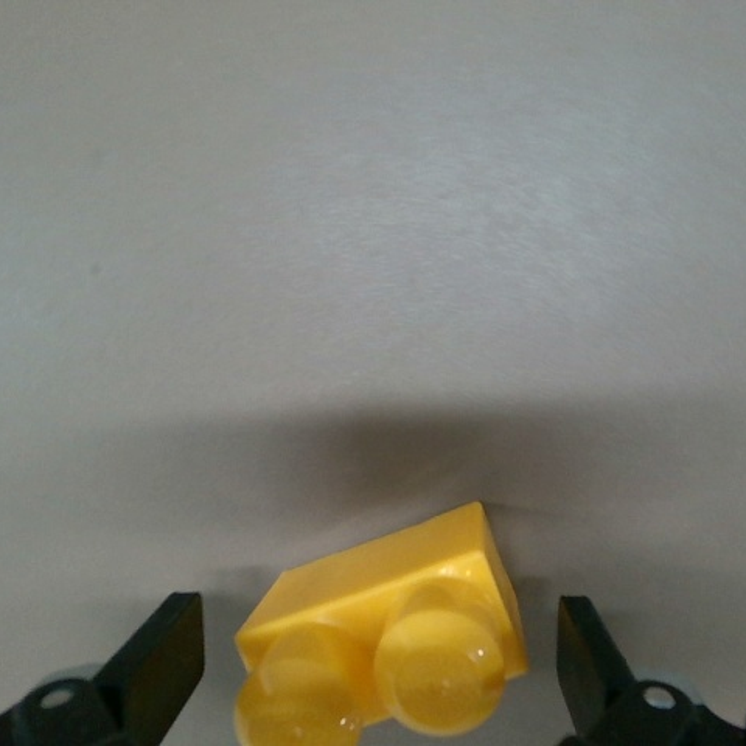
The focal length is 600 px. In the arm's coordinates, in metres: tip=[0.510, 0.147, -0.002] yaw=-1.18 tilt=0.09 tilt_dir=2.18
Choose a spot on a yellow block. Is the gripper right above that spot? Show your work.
Yellow block: pixel (386, 644)
Spot straight below the gripper: (383, 607)
Gap right in the image ≈ 0.007 m
Gap up in the image ≈ 0.014 m, after correcting for the viewing angle (in raw pixels, the point is below the landing spot)
Image right, in the arm's axes = (cos(yaw), sin(yaw)) = (cos(-1.18), sin(-1.18)) = (0.381, -0.925)
Image up, in the arm's axes = (-sin(yaw), cos(yaw)) = (0.925, 0.381)
Move = gap right · image right + gap up · image up = 0.007 · (0.381, -0.925) + 0.014 · (0.925, 0.381) = (0.016, -0.001) m
Target = tip + move = (0.510, 0.147) + (0.016, -0.001) = (0.526, 0.146) m
Distance to move = √(0.016² + (-0.001)²) = 0.016 m
Lined up (within 0.02 m)? 0.016 < 0.02, so yes
